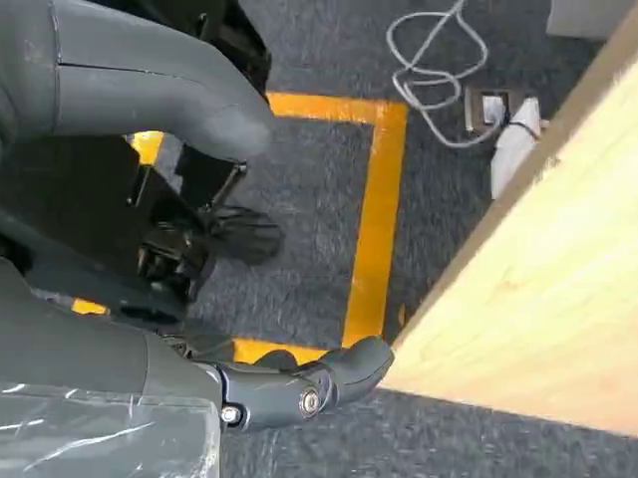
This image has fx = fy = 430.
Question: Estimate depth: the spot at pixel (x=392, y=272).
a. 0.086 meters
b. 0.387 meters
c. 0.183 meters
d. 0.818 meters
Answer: d. 0.818 meters

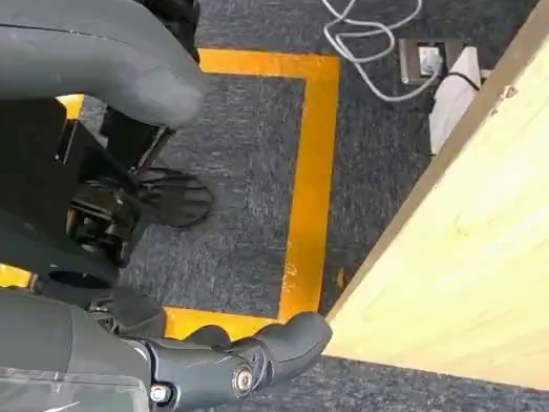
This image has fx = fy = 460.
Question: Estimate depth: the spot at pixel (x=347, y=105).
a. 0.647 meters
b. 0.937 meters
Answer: b. 0.937 meters

